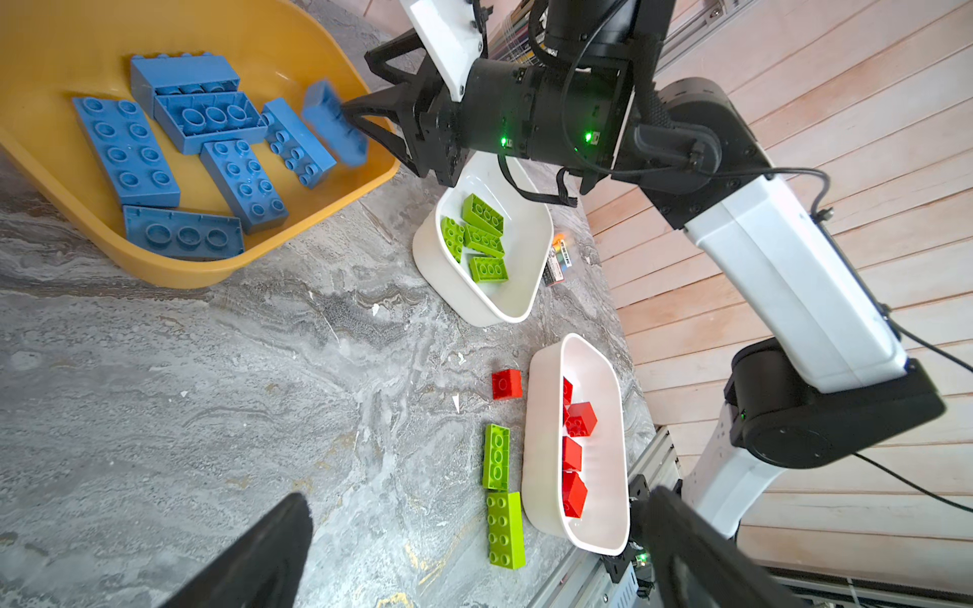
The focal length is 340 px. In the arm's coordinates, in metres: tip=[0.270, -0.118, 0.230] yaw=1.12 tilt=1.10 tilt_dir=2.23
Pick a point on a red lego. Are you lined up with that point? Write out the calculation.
Red lego: pixel (508, 385)
Going straight down, the gripper lands at: (264, 503)
Error right in the image ≈ 0.235 m
Error up in the image ≈ 0.116 m
Image right, in the arm's axes = (cos(yaw), sin(yaw)) = (cos(1.12), sin(1.12)) = (0.436, 0.900)
Image up, in the arm's axes = (-sin(yaw), cos(yaw)) = (-0.900, 0.436)
Move = error right × image right + error up × image up = 0.235 × (0.436, 0.900) + 0.116 × (-0.900, 0.436) = (-0.002, 0.262) m
Goal = tip + move = (0.270, -0.118) + (-0.002, 0.262) = (0.268, 0.144) m
Length of the move = √((-0.002)² + 0.262²) = 0.262 m
Lined up (within 0.02 m)? 0.262 ≥ 0.02, so no
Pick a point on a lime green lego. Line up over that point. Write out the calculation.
Lime green lego: pixel (504, 520)
Going straight down, the gripper lands at: (264, 503)
Error right in the image ≈ 0.221 m
Error up in the image ≈ -0.018 m
Image right, in the arm's axes = (cos(yaw), sin(yaw)) = (cos(1.12), sin(1.12)) = (0.436, 0.900)
Image up, in the arm's axes = (-sin(yaw), cos(yaw)) = (-0.900, 0.436)
Move = error right × image right + error up × image up = 0.221 × (0.436, 0.900) + (-0.018) × (-0.900, 0.436) = (0.113, 0.191) m
Goal = tip + move = (0.270, -0.118) + (0.113, 0.191) = (0.383, 0.073) m
Length of the move = √(0.113² + 0.191²) = 0.222 m
Lined up before the move (within 0.02 m)? 0.222 ≥ 0.02, so no
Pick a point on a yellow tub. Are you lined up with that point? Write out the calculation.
Yellow tub: pixel (79, 62)
Going straight down, the gripper lands at: (264, 503)
Error right in the image ≈ -0.171 m
Error up in the image ≈ 0.237 m
Image right, in the arm's axes = (cos(yaw), sin(yaw)) = (cos(1.12), sin(1.12)) = (0.436, 0.900)
Image up, in the arm's axes = (-sin(yaw), cos(yaw)) = (-0.900, 0.436)
Move = error right × image right + error up × image up = -0.171 × (0.436, 0.900) + 0.237 × (-0.900, 0.436) = (-0.288, -0.051) m
Goal = tip + move = (0.270, -0.118) + (-0.288, -0.051) = (-0.018, -0.169) m
Length of the move = √((-0.288)² + (-0.051)²) = 0.292 m
Lined up (within 0.02 m)? 0.292 ≥ 0.02, so no
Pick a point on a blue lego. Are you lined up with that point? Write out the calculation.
Blue lego: pixel (123, 142)
Going straight down, the gripper lands at: (264, 503)
Error right in the image ≈ -0.138 m
Error up in the image ≈ 0.199 m
Image right, in the arm's axes = (cos(yaw), sin(yaw)) = (cos(1.12), sin(1.12)) = (0.436, 0.900)
Image up, in the arm's axes = (-sin(yaw), cos(yaw)) = (-0.900, 0.436)
Move = error right × image right + error up × image up = -0.138 × (0.436, 0.900) + 0.199 × (-0.900, 0.436) = (-0.239, -0.037) m
Goal = tip + move = (0.270, -0.118) + (-0.239, -0.037) = (0.031, -0.155) m
Length of the move = √((-0.239)² + (-0.037)²) = 0.242 m
Lined up (within 0.02 m)? 0.242 ≥ 0.02, so no
